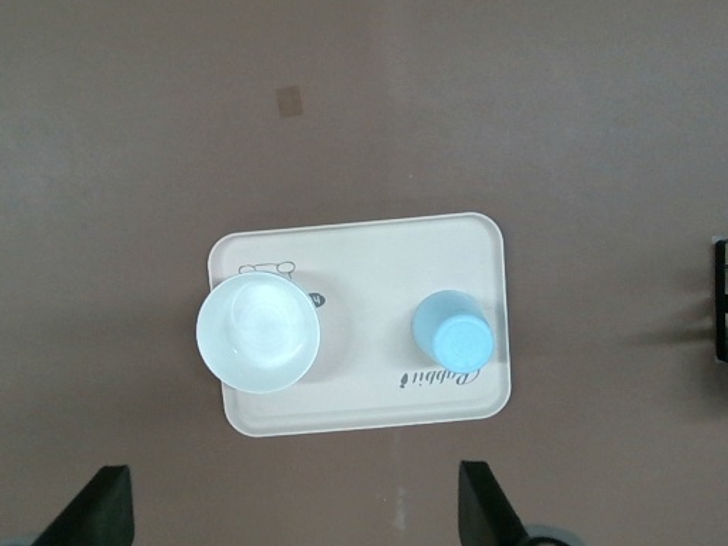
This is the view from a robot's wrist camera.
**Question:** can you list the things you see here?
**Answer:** a tray, a bowl, a cup, gripper fingers and a dark object at the right edge

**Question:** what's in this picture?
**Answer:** a white tray on a brown surface holds a pale bowl and an upside-down light blue cup, with dark gripper fingers at the bottom edge.

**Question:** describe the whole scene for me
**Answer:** a white tray with rounded corners sits on a plain brown surface, seen from above. a pale bowl is on its left side and a light blue cup is on its right, near some upside-down printed lettering. two dark gripper fingers poke in at the bottom, and part of a dark object shows at the right edge.

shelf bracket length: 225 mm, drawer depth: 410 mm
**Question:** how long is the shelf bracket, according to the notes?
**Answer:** 225 mm

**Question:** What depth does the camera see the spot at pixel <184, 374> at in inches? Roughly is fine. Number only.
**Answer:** 23

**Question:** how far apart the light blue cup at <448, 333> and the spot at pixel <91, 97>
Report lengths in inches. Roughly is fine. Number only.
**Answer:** 17

